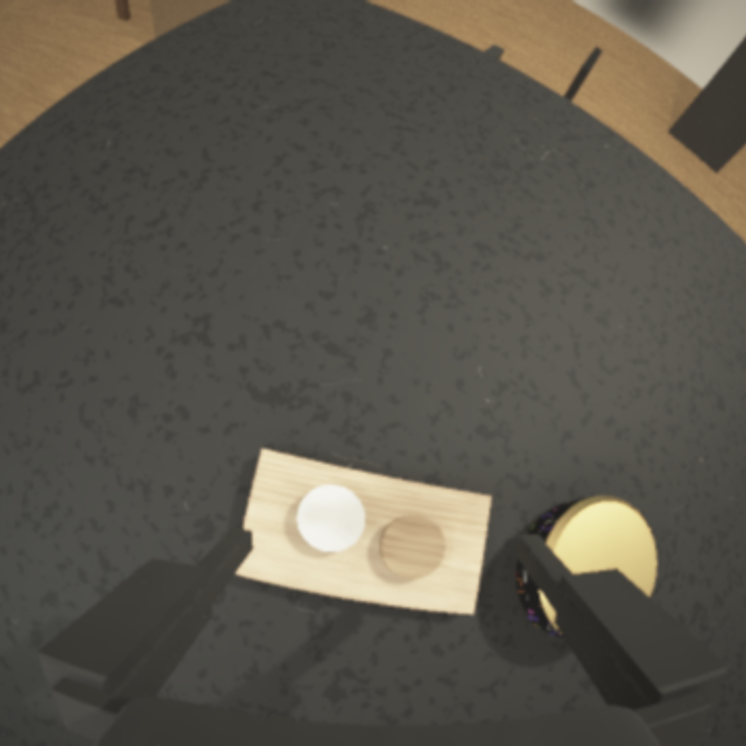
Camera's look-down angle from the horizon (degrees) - 68°
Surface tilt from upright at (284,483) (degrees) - 90°
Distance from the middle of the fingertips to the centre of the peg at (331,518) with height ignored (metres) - 0.022m
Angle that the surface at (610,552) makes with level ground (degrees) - 0°
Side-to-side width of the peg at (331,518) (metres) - 0.032m
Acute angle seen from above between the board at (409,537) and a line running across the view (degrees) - 11°
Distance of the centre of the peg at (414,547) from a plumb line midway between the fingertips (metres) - 0.023m
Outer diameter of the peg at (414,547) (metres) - 0.032m
